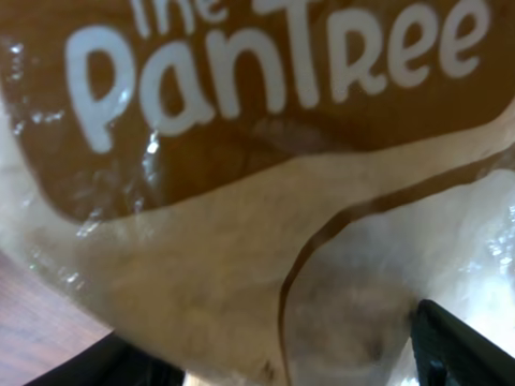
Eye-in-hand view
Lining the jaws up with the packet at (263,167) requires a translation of 0.3 inches to the left and 1.6 inches up.
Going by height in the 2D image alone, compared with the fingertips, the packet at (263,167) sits higher.
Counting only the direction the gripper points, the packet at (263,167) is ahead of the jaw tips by 0.3 inches.
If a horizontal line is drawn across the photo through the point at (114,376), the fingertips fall above it.
